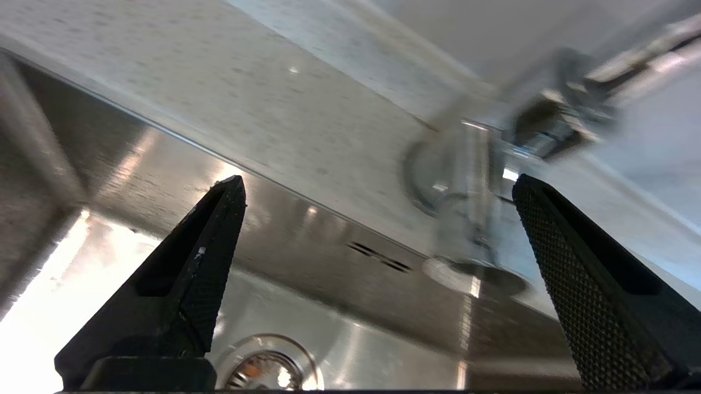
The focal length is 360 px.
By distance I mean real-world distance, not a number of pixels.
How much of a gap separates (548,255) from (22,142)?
299 mm

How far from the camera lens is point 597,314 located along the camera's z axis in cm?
8.0

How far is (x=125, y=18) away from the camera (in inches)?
7.02

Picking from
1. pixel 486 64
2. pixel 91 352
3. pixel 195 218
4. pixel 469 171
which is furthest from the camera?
pixel 486 64

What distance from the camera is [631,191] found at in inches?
9.61

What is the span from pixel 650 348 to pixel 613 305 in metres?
0.01

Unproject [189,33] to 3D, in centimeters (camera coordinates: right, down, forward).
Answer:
(-8.7, -9.1, 19.2)

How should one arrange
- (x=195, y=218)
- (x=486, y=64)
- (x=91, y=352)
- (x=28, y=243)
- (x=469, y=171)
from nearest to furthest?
(x=91, y=352)
(x=195, y=218)
(x=469, y=171)
(x=486, y=64)
(x=28, y=243)

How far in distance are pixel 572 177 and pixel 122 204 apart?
1.131ft

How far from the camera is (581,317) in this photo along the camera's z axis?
86 millimetres

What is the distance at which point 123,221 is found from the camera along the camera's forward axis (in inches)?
13.18

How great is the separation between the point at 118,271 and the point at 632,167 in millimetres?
417

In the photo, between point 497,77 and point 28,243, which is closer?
point 497,77

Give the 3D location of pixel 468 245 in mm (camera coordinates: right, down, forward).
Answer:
(48, 18, 147)

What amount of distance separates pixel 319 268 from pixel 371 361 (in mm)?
171

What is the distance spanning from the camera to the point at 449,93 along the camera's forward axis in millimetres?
235

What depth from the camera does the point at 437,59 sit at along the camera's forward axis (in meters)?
0.22

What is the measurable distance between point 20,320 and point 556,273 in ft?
1.28

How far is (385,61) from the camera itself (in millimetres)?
222

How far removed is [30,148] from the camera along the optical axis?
9.21 inches

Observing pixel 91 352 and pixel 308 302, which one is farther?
pixel 308 302

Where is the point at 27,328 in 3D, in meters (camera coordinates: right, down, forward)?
(-0.267, 0.104, 0.293)

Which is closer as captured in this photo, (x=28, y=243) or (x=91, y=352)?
(x=91, y=352)
